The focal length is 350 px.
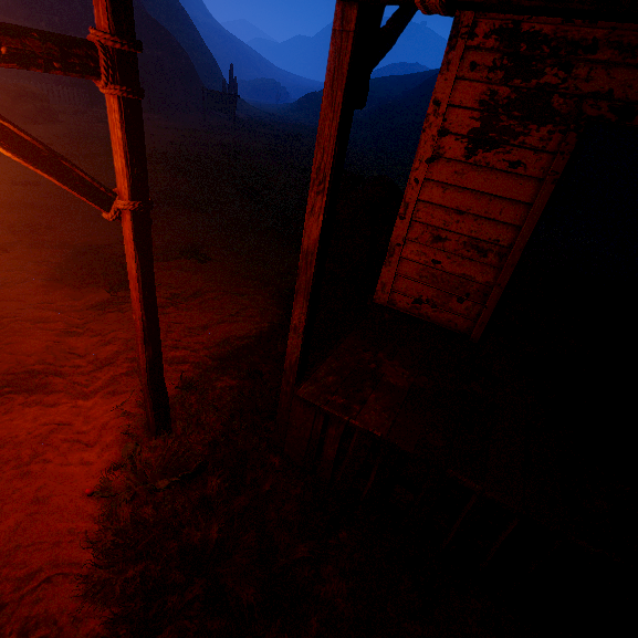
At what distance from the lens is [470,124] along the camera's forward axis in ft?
10.6

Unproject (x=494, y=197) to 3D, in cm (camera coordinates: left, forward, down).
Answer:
(-167, 338, -115)

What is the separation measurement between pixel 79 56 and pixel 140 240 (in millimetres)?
1003

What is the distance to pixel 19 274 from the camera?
212 inches

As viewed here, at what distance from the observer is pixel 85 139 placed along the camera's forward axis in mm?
14009

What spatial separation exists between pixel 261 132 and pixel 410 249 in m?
26.9

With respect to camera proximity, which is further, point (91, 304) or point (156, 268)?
point (156, 268)

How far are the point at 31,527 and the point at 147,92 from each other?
30188 mm

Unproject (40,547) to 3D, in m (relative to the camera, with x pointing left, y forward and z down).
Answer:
(2.01, 2.52, 1.65)

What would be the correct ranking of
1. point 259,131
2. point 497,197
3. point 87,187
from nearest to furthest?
1. point 87,187
2. point 497,197
3. point 259,131

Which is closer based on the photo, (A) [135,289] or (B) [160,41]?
(A) [135,289]

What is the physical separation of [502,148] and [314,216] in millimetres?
2103

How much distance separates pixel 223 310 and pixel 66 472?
3005 mm

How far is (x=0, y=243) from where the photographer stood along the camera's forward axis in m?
6.18

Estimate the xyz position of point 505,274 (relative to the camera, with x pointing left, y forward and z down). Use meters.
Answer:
(-1.83, 3.49, -0.43)

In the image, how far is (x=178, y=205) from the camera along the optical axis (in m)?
9.52

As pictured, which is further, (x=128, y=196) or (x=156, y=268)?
(x=156, y=268)

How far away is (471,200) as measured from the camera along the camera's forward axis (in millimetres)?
3479

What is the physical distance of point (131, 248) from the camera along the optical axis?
2.38m

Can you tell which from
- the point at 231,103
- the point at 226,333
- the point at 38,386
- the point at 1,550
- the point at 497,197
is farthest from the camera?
the point at 231,103

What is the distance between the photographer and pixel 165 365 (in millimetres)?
4285

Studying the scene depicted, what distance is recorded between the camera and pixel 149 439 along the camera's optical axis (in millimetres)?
3398

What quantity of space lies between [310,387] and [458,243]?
2169 millimetres
